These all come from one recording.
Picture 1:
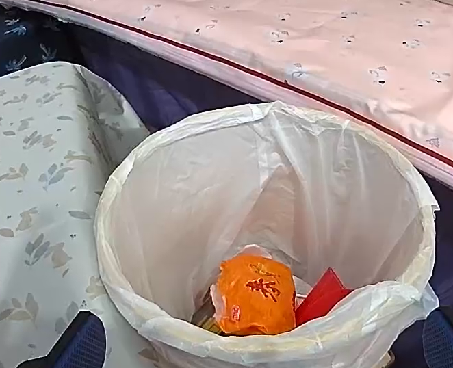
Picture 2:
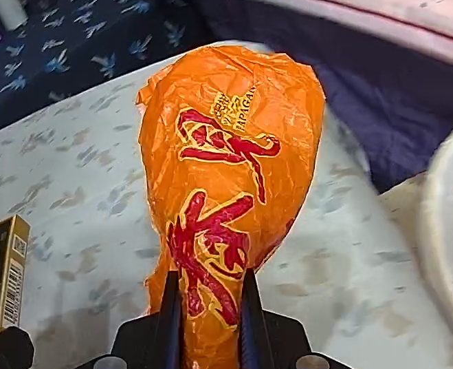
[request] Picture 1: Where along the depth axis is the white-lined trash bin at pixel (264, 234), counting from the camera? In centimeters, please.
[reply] About 47.9 cm
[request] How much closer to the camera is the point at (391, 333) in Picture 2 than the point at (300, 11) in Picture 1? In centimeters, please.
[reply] 33.1 cm
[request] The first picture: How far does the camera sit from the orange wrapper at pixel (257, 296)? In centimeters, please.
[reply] About 37.6 cm
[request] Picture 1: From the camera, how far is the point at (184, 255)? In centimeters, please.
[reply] About 43.7 cm
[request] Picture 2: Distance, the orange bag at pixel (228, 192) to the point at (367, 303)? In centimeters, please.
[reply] About 14.9 cm
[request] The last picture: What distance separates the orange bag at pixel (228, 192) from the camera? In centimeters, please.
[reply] About 11.4 cm
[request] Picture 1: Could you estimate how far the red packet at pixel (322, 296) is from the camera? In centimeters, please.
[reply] About 36.3 cm
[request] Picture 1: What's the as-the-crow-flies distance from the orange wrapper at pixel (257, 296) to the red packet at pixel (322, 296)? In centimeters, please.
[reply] About 5.9 cm
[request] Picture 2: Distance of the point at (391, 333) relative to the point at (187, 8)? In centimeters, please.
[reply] About 73.6 cm
